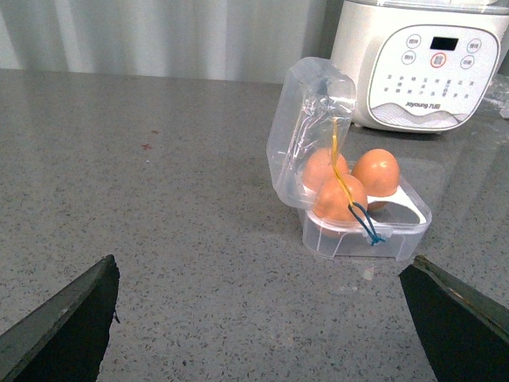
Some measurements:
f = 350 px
If this photo were flipped upside down, would the egg near <318, 171> appear below the white appliance near <418, 47>? Return JSON. Answer: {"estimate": "no"}
If the white appliance near <418, 47> were pushed a little toward the left edge of the frame, would it get farther from the centre? Return JSON. Answer: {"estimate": "no"}
Is it accurate to tell a viewer of this photo that the white appliance near <418, 47> sits on the left side of the egg near <318, 171>? Return JSON. Answer: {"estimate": "no"}
In a depth map coloured red for near and blue for far, would the white appliance near <418, 47> be bluer than the egg near <318, 171>? Return JSON. Answer: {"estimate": "yes"}
Towing the egg near <318, 171> and the white appliance near <418, 47> away from the lens together, is the egg near <318, 171> the trailing one? Return JSON. Answer: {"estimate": "yes"}
